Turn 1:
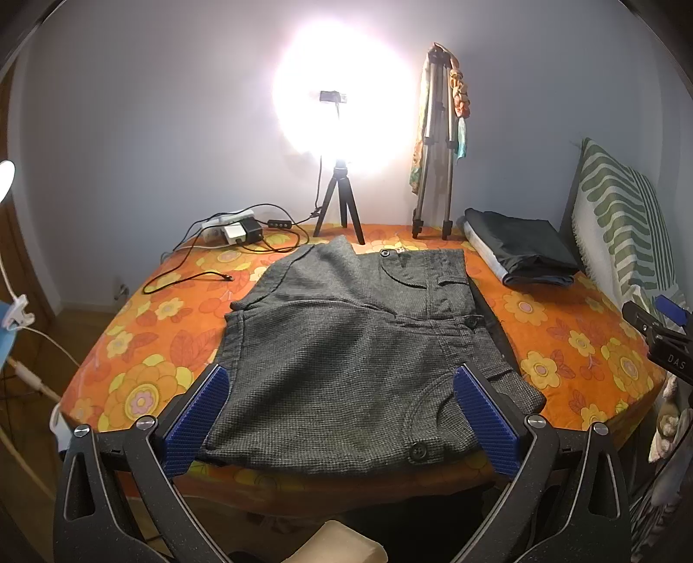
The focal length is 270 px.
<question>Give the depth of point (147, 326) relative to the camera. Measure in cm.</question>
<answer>38.0</answer>
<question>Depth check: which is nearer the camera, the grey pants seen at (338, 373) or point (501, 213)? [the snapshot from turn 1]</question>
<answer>grey pants seen at (338, 373)</answer>
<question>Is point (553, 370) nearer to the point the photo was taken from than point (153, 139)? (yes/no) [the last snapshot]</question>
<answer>Yes</answer>
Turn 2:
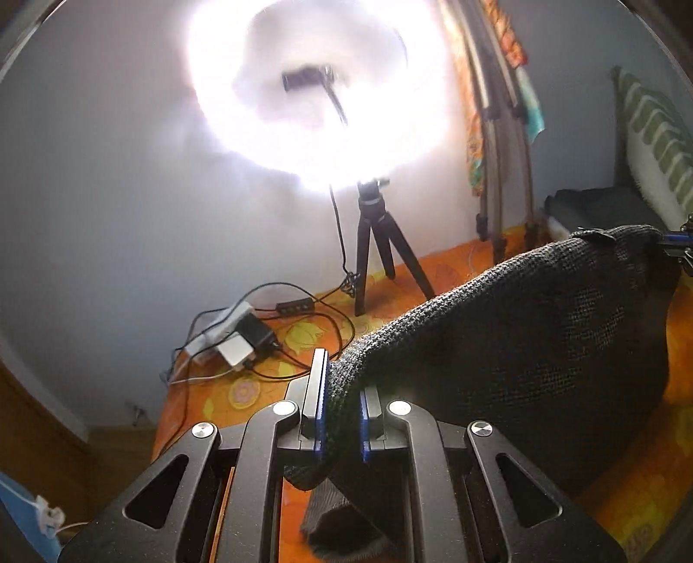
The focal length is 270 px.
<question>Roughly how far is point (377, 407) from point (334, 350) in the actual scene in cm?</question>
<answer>30.1</answer>
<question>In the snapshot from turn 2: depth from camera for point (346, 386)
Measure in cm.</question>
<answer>9.3</answer>
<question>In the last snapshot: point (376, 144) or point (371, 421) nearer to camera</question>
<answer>point (371, 421)</answer>
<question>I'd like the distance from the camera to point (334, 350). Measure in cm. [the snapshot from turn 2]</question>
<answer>37.5</answer>
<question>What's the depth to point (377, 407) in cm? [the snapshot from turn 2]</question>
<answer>7.9</answer>
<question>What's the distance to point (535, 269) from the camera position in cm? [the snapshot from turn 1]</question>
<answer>44.2</answer>
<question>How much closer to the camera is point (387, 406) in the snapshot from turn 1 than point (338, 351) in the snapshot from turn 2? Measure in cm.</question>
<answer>10.4</answer>
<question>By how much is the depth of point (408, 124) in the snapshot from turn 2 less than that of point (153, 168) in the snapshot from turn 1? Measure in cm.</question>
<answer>26.6</answer>
